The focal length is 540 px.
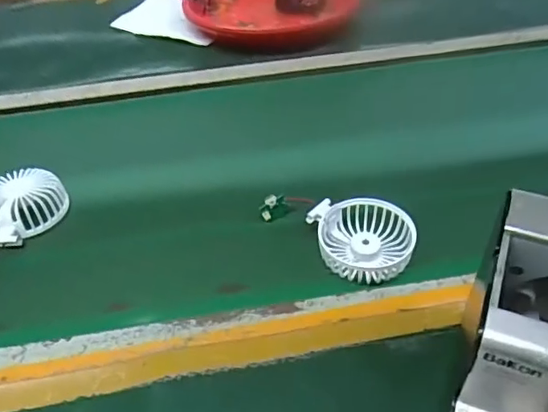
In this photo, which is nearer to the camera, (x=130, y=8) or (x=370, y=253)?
(x=370, y=253)

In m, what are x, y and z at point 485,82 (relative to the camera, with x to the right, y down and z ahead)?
(0.290, -0.169, 0.736)

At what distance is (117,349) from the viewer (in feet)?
1.475

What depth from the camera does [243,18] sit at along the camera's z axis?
0.852 meters

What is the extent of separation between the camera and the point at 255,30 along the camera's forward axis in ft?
2.754

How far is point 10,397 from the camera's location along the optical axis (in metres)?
0.424

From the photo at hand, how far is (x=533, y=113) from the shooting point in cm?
71.8

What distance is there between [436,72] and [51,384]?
0.612 metres

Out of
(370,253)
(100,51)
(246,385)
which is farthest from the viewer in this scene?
(100,51)

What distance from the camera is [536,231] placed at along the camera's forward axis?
32.1cm

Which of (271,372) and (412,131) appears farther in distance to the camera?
(412,131)

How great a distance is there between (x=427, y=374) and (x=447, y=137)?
0.446m

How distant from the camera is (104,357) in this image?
445mm

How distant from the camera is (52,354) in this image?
450 mm

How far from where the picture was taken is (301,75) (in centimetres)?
77.9

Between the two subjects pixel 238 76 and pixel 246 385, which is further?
pixel 238 76

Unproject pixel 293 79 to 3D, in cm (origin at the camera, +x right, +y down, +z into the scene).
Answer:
(2.9, -18.6, 79.0)

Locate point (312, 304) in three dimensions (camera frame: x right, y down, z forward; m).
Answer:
(0.033, 0.086, 0.470)

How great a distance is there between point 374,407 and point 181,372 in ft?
0.493

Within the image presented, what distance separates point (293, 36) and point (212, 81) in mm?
171

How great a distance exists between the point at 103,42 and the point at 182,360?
60.0 centimetres

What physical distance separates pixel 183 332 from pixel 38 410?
12.4 cm

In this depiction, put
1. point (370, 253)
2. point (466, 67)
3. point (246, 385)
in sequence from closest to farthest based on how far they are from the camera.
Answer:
point (246, 385) → point (370, 253) → point (466, 67)
